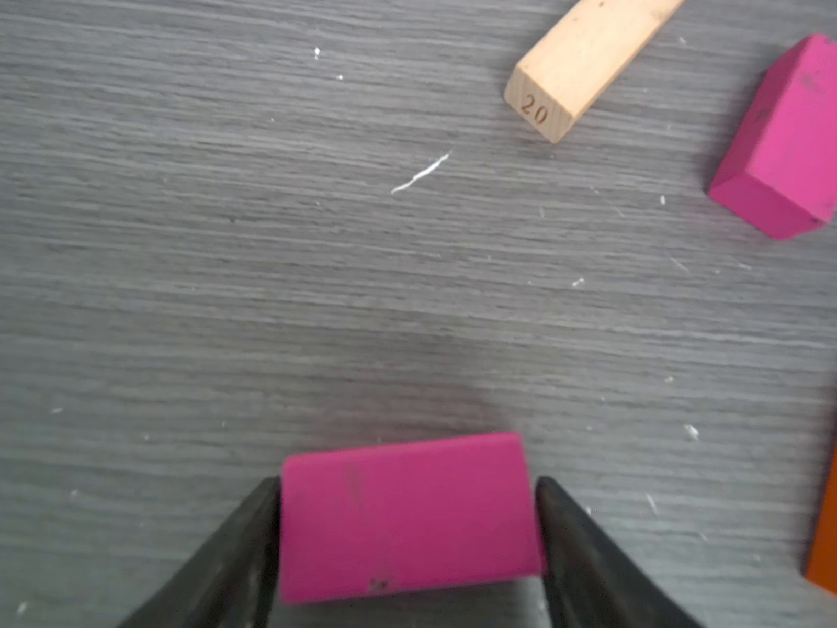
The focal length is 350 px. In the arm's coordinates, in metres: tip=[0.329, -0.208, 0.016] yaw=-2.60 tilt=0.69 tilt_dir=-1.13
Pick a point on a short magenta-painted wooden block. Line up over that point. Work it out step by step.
Short magenta-painted wooden block: pixel (405, 516)
Going straight down, the gripper lands at: (401, 500)
Offset right in the image ≈ -0.001 m
Offset up in the image ≈ 0.002 m
Image right, in the arm's axes = (cos(yaw), sin(yaw)) = (cos(-2.60), sin(-2.60)) = (-0.857, -0.516)
Image up, in the arm's axes = (-sin(yaw), cos(yaw)) = (0.516, -0.857)
Move = offset right × image right + offset up × image up = -0.001 × (-0.857, -0.516) + 0.002 × (0.516, -0.857) = (0.002, -0.001) m
New position = tip + move = (0.329, -0.208) + (0.002, -0.001) = (0.331, -0.209) m
Distance to move = √(0.002² + (-0.001)²) = 0.002 m
Lined up before the move (within 0.02 m)? 0.002 < 0.02, so yes
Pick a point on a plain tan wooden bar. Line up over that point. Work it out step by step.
Plain tan wooden bar: pixel (580, 59)
Going straight down, the gripper lands at: (401, 500)
Offset right in the image ≈ 0.054 m
Offset up in the image ≈ 0.118 m
Image right, in the arm's axes = (cos(yaw), sin(yaw)) = (cos(-2.60), sin(-2.60)) = (-0.857, -0.516)
Image up, in the arm's axes = (-sin(yaw), cos(yaw)) = (0.516, -0.857)
Move = offset right × image right + offset up × image up = 0.054 × (-0.857, -0.516) + 0.118 × (0.516, -0.857) = (0.015, -0.129) m
New position = tip + move = (0.329, -0.208) + (0.015, -0.129) = (0.344, -0.337) m
Distance to move = √(0.015² + (-0.129)²) = 0.130 m
Lined up before the move (within 0.02 m)? 0.130 ≥ 0.02, so no
